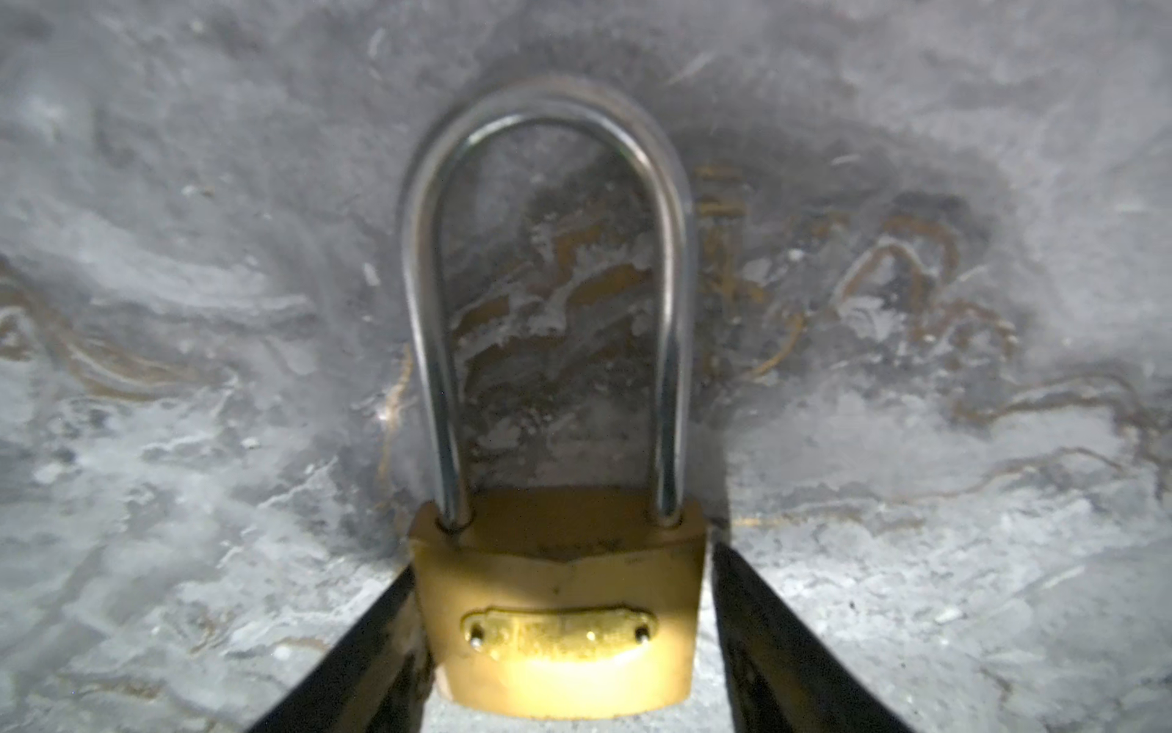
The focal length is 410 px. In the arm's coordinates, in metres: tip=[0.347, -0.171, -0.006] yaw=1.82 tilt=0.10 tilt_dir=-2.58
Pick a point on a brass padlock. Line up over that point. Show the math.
Brass padlock: at (559, 576)
Spot straight below the gripper: (572, 579)
Gap right in the picture ≈ -0.001 m
Gap up in the picture ≈ 0.019 m
Picture right, in the arm's axes = (cos(yaw), sin(yaw)) = (cos(1.82), sin(1.82)) = (-0.247, 0.969)
Picture up, in the arm's axes = (-sin(yaw), cos(yaw)) = (-0.969, -0.247)
Move = gap right × picture right + gap up × picture up = -0.001 × (-0.247, 0.969) + 0.019 × (-0.969, -0.247) = (-0.018, -0.006) m
Goal = tip + move = (0.347, -0.171) + (-0.018, -0.006) = (0.329, -0.177) m
Length of the move = √((-0.018)² + (-0.006)²) = 0.019 m
Lined up before moving (within 0.02 m)? 0.019 < 0.02, so yes
